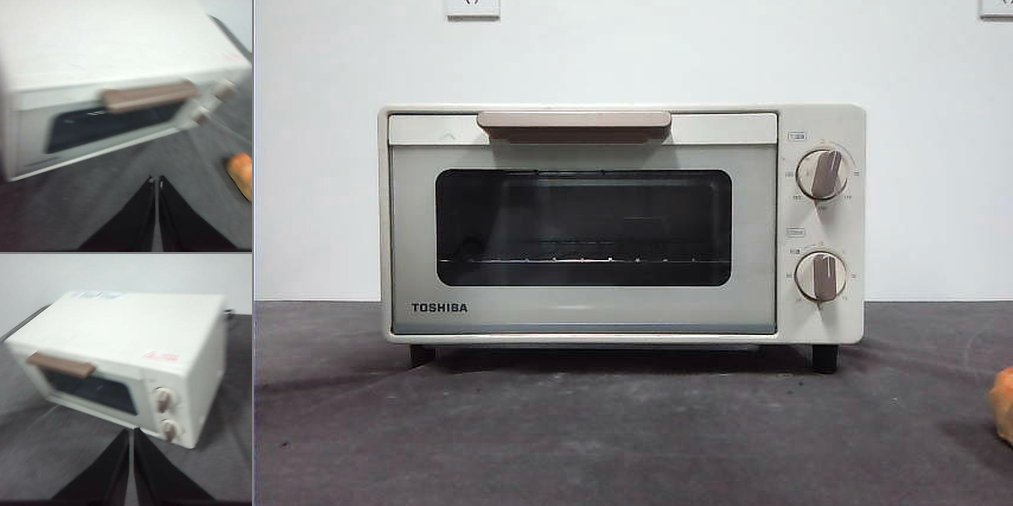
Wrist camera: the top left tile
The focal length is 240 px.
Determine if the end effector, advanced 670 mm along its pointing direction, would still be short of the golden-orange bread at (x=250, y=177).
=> no
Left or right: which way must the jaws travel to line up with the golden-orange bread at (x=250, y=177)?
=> right
